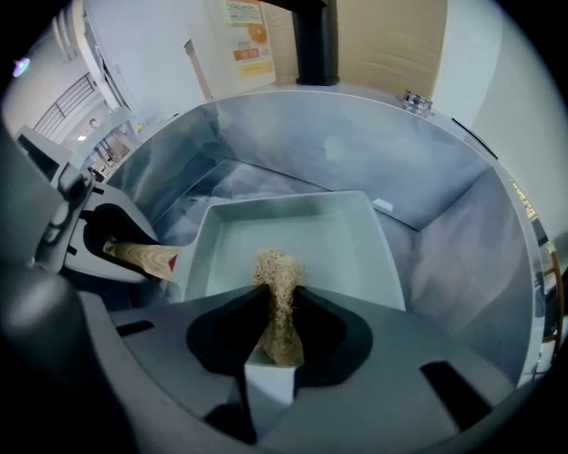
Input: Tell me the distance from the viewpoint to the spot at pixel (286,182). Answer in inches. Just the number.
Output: 8.8
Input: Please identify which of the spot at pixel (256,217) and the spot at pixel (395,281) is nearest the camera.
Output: spot at pixel (395,281)
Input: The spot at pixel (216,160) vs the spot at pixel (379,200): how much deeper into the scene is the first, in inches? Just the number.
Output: 4.6
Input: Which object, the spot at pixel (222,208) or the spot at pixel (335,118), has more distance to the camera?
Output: spot at pixel (222,208)
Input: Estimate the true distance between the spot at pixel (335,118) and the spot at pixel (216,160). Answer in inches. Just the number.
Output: 10.5
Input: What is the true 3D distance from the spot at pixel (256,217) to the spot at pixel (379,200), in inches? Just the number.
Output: 6.6
